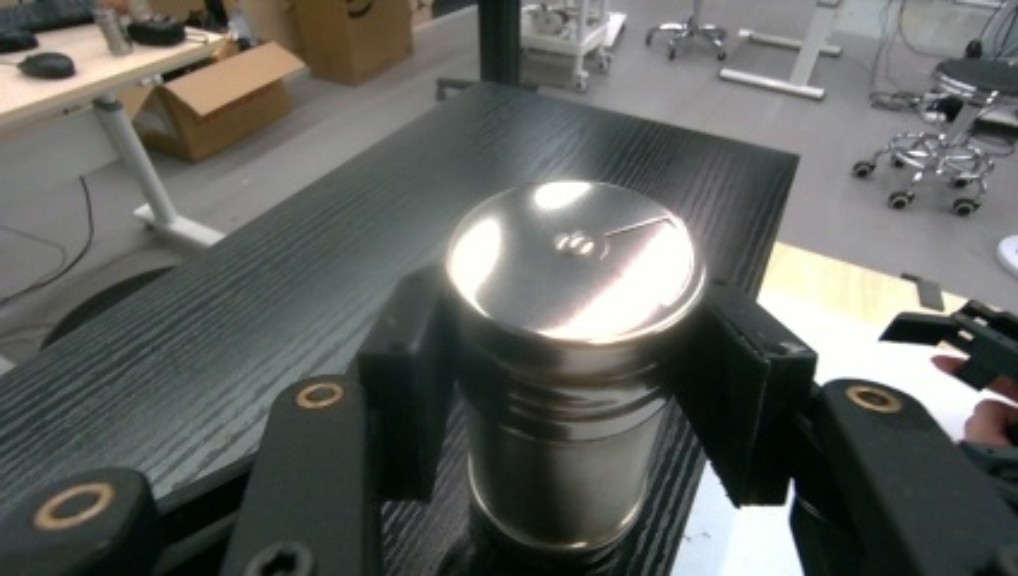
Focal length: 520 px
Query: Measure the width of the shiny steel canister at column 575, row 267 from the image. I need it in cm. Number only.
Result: 2.9
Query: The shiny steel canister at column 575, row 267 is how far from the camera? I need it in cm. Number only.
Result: 6.6
